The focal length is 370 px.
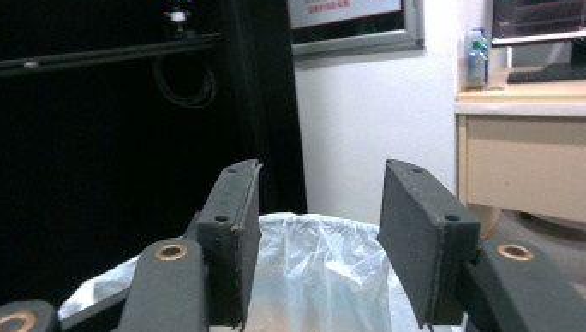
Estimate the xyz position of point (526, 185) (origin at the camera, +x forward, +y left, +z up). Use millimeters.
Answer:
(1272, -801, -67)

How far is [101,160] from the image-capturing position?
121.7 centimetres

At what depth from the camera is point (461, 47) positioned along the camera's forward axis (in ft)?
4.207

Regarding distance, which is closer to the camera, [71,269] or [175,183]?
[71,269]

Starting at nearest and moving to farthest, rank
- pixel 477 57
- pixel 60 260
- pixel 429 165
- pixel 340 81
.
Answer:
pixel 60 260
pixel 477 57
pixel 429 165
pixel 340 81

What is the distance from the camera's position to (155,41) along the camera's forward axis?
1.271m

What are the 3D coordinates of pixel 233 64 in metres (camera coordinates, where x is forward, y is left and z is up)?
(1.409, 0.223, 0.386)

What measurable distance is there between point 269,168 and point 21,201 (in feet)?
2.799

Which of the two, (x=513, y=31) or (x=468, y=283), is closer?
(x=468, y=283)

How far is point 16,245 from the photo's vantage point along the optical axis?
1.075 m

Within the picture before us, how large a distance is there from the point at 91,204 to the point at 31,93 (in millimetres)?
384

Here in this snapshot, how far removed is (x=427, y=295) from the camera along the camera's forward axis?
0.078m

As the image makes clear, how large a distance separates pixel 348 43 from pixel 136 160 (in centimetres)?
90.6

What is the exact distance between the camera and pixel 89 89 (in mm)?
1153

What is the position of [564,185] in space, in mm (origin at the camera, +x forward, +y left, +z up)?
(1201, -879, -64)

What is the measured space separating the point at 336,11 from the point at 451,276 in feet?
4.931

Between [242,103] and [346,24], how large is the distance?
504 millimetres

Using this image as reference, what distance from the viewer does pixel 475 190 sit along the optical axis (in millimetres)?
1391

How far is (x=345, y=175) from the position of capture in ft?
5.594

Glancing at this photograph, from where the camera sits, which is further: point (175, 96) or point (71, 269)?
point (175, 96)

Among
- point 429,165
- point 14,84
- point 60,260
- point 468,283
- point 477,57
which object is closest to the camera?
point 468,283

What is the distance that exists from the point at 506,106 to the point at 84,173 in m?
1.378

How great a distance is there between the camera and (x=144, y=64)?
1.276 meters
